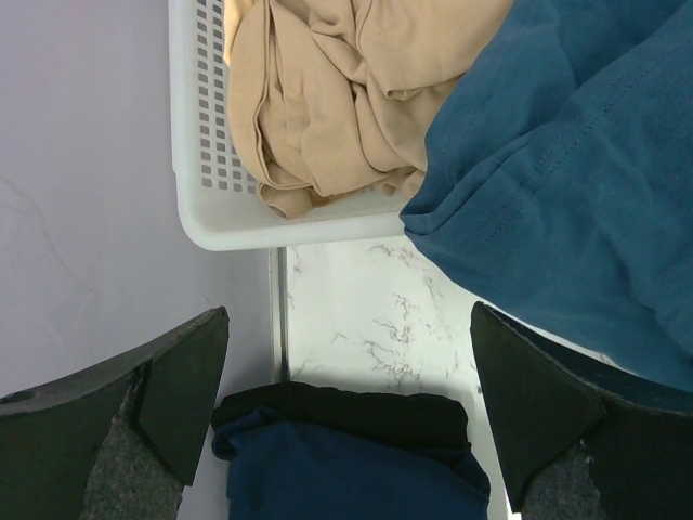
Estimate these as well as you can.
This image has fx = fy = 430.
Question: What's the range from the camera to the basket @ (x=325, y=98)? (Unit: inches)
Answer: 11.5 inches, roughly.

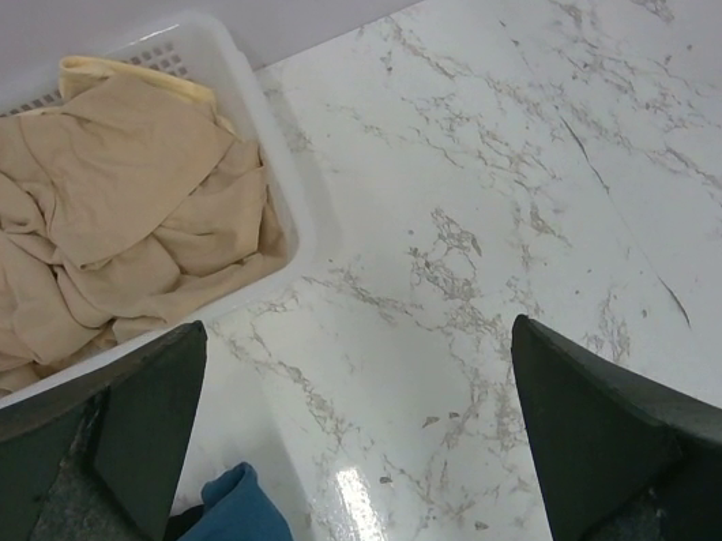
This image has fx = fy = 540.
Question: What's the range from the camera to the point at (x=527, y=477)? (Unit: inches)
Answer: 17.5 inches, roughly.

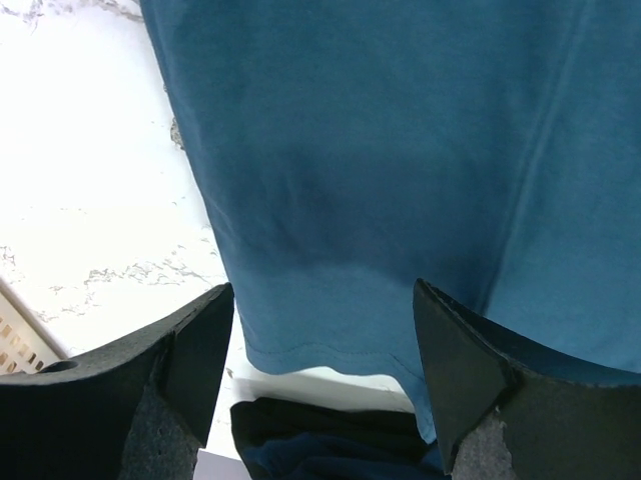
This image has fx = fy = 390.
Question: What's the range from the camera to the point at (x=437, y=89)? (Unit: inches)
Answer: 4.5 inches, roughly.

